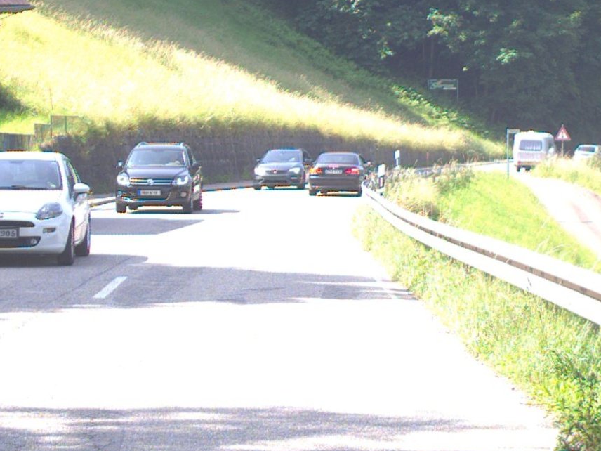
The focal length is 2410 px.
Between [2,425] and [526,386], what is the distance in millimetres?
3974

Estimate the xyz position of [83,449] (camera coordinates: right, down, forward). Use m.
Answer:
(-1.12, 1.15, 12.47)

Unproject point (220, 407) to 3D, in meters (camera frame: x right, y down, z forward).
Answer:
(-0.49, 1.10, 14.58)

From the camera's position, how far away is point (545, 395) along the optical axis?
50.4 ft

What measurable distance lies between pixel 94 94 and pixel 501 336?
5846 cm

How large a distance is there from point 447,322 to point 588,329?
5.07m

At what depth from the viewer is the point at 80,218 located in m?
31.4

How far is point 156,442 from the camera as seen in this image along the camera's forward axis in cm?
1275

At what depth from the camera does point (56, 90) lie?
243 ft

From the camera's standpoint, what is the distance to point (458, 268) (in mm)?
25019

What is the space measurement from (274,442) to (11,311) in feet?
32.9

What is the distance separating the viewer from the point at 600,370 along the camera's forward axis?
49.2 ft

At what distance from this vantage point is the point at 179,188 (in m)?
56.4

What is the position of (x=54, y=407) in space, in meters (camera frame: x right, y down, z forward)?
(-1.48, 1.09, 14.47)

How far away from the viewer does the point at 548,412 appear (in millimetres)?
14389

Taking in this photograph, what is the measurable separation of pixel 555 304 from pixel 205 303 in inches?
318

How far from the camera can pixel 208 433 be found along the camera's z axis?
43.2 ft

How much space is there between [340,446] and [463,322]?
892 centimetres
